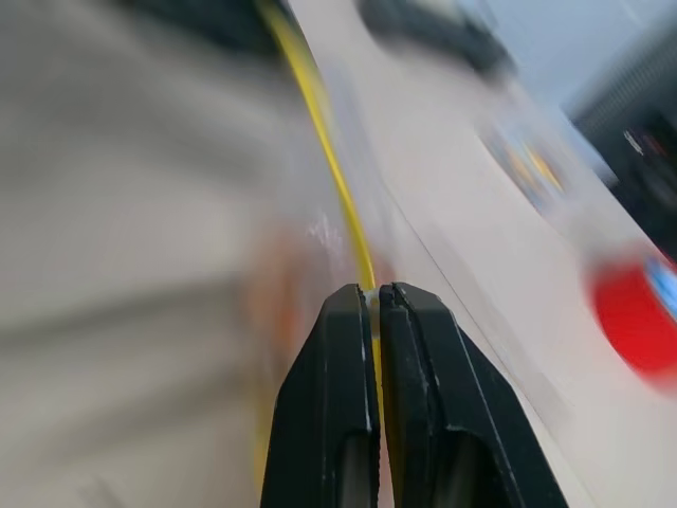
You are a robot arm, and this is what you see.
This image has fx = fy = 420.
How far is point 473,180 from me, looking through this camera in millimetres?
361 mm
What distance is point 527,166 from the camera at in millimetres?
413 mm
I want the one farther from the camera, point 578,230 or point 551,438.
point 578,230
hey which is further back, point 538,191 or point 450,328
point 538,191
